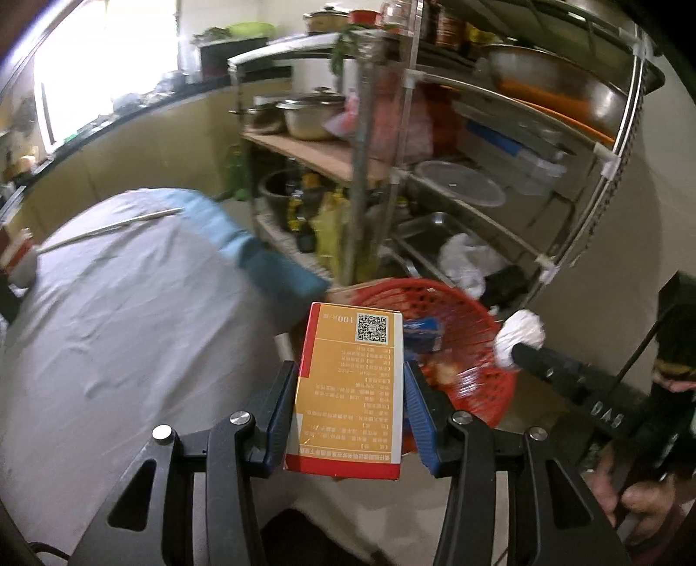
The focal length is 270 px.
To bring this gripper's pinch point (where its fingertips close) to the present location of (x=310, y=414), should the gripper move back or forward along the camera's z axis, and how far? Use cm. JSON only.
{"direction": "back", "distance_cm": 3.1}

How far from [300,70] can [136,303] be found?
152.9 centimetres

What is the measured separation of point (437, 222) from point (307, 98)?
1.634 feet

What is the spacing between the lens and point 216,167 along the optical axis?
4.337ft

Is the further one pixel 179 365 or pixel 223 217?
pixel 223 217

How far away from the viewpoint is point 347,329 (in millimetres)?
124

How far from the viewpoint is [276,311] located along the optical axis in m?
0.34

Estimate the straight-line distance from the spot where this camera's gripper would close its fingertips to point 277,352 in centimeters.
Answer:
17.2

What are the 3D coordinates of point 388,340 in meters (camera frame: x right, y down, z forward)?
(0.019, 0.020, 0.123)

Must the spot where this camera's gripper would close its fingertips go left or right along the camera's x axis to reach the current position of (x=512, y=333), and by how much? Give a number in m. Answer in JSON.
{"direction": "right", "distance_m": 0.130}

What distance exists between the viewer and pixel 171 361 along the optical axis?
8.62 inches

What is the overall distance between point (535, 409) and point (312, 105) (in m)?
1.25

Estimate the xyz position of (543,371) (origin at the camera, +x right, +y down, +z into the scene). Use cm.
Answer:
(13.2, 5.0, 14.0)

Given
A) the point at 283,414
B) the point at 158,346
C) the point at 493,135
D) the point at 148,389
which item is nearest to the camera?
the point at 283,414

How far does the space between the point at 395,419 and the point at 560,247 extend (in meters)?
0.35

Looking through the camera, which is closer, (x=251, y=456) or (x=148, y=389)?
(x=251, y=456)

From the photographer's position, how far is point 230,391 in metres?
0.21

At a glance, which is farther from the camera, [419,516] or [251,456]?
[419,516]

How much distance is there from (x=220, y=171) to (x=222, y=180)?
0.06 metres

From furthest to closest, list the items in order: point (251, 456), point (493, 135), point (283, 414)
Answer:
point (493, 135), point (283, 414), point (251, 456)

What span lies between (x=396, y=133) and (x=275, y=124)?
529 mm

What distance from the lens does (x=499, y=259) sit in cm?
52.0

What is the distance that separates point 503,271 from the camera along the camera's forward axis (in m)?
0.48

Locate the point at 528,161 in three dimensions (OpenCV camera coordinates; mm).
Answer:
(354, -266, 383)

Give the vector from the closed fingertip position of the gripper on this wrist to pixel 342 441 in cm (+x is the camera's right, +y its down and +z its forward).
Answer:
(-0.2, 2.2, -3.6)

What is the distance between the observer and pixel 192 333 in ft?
0.78

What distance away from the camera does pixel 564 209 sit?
496 mm
